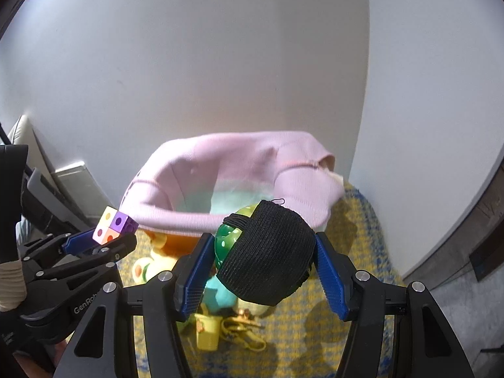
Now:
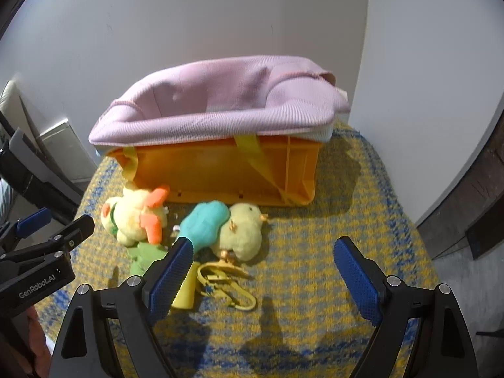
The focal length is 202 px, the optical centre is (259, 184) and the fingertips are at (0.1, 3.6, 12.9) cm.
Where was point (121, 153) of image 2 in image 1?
[152, 232]
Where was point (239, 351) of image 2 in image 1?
out of view
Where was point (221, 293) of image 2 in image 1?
[239, 339]
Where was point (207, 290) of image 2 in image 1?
[228, 337]
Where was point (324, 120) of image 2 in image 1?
[318, 224]
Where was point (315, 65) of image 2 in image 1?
[316, 144]
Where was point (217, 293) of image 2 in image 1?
[237, 339]
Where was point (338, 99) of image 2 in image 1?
[334, 190]
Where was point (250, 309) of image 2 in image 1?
[261, 350]
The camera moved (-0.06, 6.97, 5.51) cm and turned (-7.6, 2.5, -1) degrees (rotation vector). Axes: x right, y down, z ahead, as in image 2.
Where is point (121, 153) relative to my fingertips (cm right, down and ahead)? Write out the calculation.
In image 1: (152, 232)
Lens distortion: too large to triangulate
Estimated depth ≈ 20.1 cm
Right of the camera ≈ -16.7 cm
Down from the camera ≈ -3.8 cm
From the fingertips = (right, down, depth) - fingertips = (-16.7, -3.8, 20.1) - (0.1, 3.6, 12.9) = (-16.8, -7.4, 7.2) cm
If I closed now, would that point be between the fingertips? no
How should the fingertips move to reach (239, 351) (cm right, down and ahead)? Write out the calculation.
In image 1: out of view, so can't triangulate
Estimated depth ≈ 16.0 cm
Right of the camera ≈ -2.2 cm
Down from the camera ≈ 17.9 cm
From the fingertips = (right, down, depth) - fingertips = (-2.2, 17.9, 16.0) - (0.1, 3.6, 12.9) = (-2.3, 14.3, 3.1) cm
If I closed now, would that point be between the fingertips? no
